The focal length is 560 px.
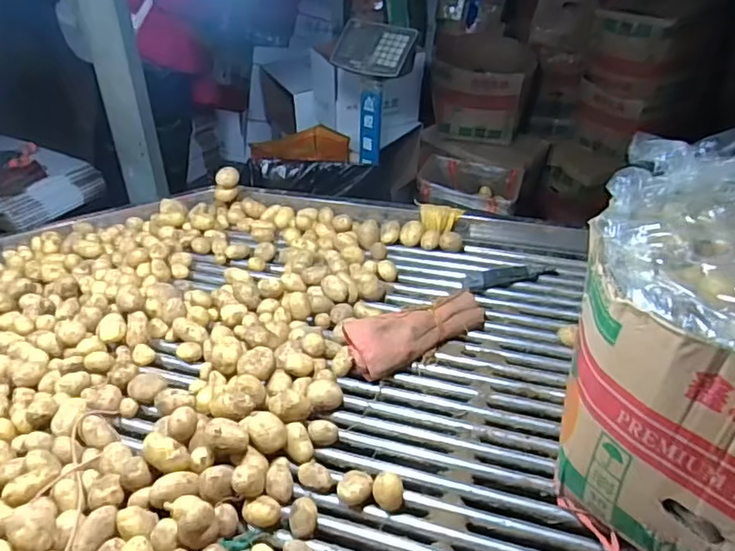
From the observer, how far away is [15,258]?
3.590 ft

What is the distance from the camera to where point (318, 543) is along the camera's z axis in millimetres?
612

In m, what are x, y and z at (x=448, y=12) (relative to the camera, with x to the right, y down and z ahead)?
(0.351, -1.149, 2.476)

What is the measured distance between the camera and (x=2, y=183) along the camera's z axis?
2.04 metres

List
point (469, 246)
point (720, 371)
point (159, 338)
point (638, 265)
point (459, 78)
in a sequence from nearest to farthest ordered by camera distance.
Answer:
1. point (720, 371)
2. point (638, 265)
3. point (159, 338)
4. point (469, 246)
5. point (459, 78)

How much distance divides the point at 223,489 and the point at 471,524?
28.2 cm

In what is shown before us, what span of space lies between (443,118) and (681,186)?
1.61m

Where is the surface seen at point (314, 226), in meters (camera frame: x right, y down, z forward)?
(-0.109, -0.099, 1.145)

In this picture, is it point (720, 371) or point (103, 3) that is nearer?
point (720, 371)

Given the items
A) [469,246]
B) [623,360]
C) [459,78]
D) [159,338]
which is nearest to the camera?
[623,360]

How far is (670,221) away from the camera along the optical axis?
67.8 cm

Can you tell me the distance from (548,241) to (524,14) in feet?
5.52

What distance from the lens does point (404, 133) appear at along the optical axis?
239.7 centimetres

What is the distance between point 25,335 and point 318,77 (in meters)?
1.75

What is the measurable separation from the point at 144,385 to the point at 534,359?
567 millimetres

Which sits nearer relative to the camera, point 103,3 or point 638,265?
point 638,265

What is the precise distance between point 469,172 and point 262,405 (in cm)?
131.9

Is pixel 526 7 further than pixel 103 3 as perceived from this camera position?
Yes

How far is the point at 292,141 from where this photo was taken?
2093 millimetres

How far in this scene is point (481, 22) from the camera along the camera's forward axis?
2452 mm

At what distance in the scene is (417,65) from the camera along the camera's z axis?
2292 mm

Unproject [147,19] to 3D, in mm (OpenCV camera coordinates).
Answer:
(-818, -952, 2085)

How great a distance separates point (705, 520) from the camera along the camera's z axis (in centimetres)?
49.9
